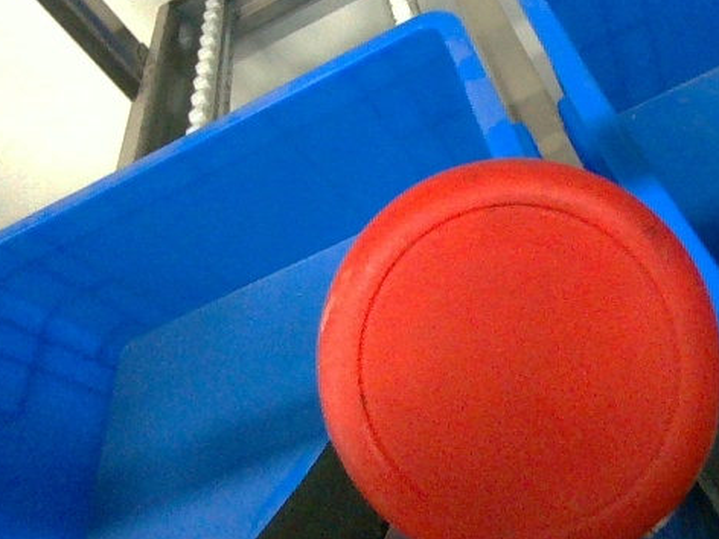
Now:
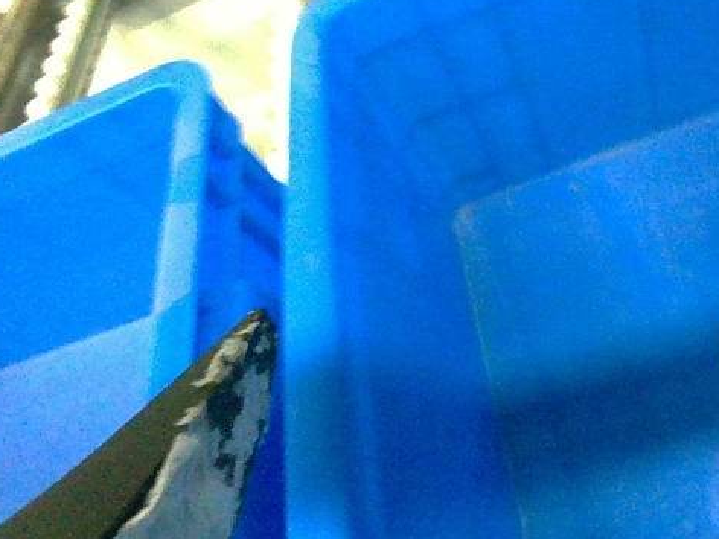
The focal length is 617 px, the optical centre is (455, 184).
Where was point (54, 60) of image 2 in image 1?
[200, 79]
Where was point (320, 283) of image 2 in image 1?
[593, 99]
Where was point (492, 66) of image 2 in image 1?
[633, 4]
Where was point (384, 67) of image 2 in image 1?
[564, 8]
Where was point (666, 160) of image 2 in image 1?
out of view
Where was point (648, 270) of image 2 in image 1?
out of view
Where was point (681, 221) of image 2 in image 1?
out of view
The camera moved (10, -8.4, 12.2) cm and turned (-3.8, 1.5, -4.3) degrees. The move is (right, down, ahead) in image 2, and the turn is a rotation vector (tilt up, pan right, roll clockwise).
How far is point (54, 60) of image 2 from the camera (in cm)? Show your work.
Match in image 1: (200, 79)
Lens distortion: small
Without the rotation = (200, 79) rotated by (3.8, -1.5, 4.3) degrees = (187, 15)
Parallax in x = 187 − 54 = 133 px
Pixels from centre = 187 − 455 = -268 px
Depth = (focal length × move right − pixels from centre × move ahead) ÷ parallax = (617 × 10 − (-268) × 12.2) ÷ 133 = (6170 − (-3269.6)) ÷ 133 = 9439.6 ÷ 133 = 71.0 cm
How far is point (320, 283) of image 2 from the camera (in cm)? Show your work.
Match in image 1: (593, 99)
Lens distortion: small
Without the rotation = (593, 99) rotated by (3.8, -1.5, 4.3) degrees = (585, 68)
Parallax in x = 585 − 320 = 265 px
Pixels from centre = 585 − 455 = 130 px
Depth = (focal length × move right − pixels from centre × move ahead) ÷ parallax = (617 × 10 − 130 × 12.2) ÷ 265 = (6170 − 1586) ÷ 265 = 4584 ÷ 265 = 17.3 cm
